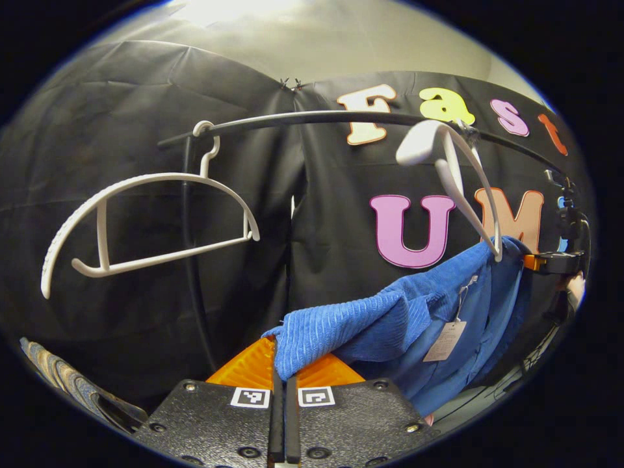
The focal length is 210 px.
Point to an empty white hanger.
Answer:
[141, 224]

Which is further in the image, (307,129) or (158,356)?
(307,129)

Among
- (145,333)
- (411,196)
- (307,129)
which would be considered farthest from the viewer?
(307,129)

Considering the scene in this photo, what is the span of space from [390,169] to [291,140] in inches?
19.50

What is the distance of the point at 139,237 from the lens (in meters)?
0.34

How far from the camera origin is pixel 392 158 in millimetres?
692

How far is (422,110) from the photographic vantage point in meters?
0.60

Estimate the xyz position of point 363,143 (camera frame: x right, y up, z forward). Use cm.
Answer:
(22.1, 41.2, 75.9)

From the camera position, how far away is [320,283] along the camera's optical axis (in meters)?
0.87

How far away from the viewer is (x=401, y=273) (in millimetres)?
684

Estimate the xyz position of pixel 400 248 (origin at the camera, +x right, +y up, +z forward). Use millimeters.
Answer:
(317, -57, 692)

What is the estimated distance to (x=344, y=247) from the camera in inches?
32.09

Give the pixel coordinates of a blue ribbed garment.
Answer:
(389, 315)

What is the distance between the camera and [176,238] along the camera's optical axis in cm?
43.0

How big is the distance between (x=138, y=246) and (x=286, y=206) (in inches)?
24.63

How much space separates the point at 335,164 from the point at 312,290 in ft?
2.06

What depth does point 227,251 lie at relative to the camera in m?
0.60

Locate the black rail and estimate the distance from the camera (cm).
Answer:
(324, 118), 20.2 cm

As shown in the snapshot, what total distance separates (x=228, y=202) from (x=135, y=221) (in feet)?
0.99

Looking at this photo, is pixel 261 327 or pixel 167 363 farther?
pixel 261 327
